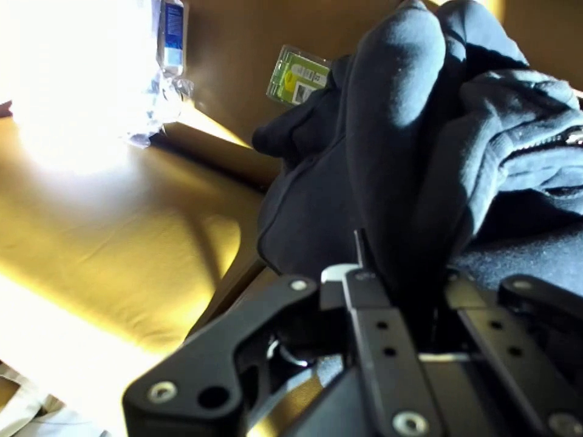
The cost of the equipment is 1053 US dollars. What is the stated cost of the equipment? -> 1053 US dollars
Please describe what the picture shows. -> A black mechanical gripper is positioned at a bunched piece of dark fabric with a zip, with a small green item and a blue-labelled item nearby on a brown, partly brightly lit surface.
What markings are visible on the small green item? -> It bears yellow and white printed areas, including a patch that resembles a printed code.
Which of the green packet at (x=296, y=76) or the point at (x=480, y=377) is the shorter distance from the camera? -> The point at (x=480, y=377)
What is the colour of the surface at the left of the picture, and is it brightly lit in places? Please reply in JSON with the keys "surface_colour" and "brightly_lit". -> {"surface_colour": "yellowish brown", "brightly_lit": true}
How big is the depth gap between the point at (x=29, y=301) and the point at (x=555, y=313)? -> 45.0 centimetres
